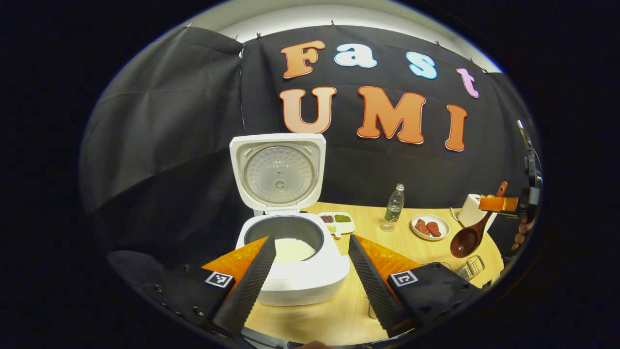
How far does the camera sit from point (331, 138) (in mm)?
797

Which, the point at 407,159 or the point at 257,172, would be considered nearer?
the point at 257,172

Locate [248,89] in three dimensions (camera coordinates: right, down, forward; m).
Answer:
(-0.399, -0.636, 0.796)

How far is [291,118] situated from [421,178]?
0.836 m

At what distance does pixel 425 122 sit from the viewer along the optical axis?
1.957ft

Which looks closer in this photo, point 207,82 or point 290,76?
point 207,82

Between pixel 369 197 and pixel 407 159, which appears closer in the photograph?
pixel 407 159

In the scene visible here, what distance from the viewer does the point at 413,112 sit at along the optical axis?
60.0 centimetres

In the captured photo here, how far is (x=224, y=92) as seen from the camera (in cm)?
67.4

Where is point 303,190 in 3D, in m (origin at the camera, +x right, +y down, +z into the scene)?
(-0.019, 0.044, 0.429)

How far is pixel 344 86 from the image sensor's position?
2.164ft

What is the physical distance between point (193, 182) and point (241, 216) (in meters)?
0.490

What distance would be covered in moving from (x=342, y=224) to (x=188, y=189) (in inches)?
28.61

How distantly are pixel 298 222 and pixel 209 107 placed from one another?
762 millimetres

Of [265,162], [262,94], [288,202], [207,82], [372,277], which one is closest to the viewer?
[372,277]

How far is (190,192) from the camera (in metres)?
0.567

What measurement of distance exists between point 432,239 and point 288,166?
2.096 feet

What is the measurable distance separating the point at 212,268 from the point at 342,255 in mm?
469

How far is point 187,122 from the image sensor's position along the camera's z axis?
19.58 inches

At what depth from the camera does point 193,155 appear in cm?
56.8

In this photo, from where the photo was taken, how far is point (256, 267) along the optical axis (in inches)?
3.56

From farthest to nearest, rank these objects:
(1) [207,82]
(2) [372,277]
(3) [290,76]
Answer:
(3) [290,76] > (1) [207,82] > (2) [372,277]

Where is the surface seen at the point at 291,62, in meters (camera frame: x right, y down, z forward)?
(-0.110, -0.764, 0.674)
